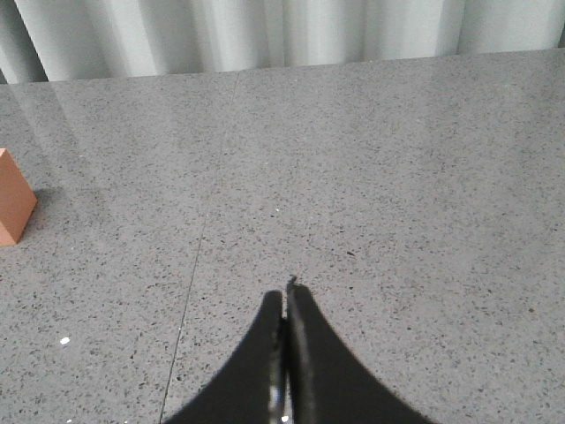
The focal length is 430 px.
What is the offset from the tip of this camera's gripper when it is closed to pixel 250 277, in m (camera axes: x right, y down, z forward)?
(-0.025, 0.026, 0.214)

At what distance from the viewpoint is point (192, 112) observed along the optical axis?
0.539 m

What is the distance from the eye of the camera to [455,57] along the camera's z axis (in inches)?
23.64

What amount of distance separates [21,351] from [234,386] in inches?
11.44

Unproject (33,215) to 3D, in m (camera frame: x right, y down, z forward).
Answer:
(-0.230, 0.013, 0.409)

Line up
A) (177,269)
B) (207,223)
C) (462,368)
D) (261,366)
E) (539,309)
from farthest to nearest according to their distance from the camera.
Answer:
(207,223) > (177,269) > (539,309) > (462,368) > (261,366)

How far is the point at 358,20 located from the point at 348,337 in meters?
0.467

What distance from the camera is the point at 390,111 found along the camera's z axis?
1.654 feet

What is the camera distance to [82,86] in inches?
24.40

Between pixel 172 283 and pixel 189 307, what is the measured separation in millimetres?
28

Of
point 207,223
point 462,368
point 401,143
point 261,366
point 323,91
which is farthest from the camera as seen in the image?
point 323,91

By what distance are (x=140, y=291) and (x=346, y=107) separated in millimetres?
321

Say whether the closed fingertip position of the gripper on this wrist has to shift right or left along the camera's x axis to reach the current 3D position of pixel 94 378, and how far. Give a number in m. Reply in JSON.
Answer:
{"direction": "left", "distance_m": 0.121}

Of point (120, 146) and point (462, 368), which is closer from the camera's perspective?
point (462, 368)

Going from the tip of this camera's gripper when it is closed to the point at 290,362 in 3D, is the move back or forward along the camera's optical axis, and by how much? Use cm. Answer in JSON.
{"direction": "back", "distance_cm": 2.6}

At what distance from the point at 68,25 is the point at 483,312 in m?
0.614

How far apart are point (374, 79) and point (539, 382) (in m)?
0.414

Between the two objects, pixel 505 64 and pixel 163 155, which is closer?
pixel 163 155

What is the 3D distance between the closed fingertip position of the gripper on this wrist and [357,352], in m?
0.180

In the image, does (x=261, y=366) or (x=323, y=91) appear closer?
(x=261, y=366)

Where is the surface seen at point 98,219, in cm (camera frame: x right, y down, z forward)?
(-16.4, 1.6, 39.6)

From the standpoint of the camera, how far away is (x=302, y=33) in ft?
1.990

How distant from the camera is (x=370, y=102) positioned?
52.6cm

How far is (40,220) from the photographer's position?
1.319ft

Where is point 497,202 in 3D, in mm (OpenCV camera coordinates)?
(187, 1, 375)

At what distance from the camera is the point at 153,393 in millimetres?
268

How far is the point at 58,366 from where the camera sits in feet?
0.942
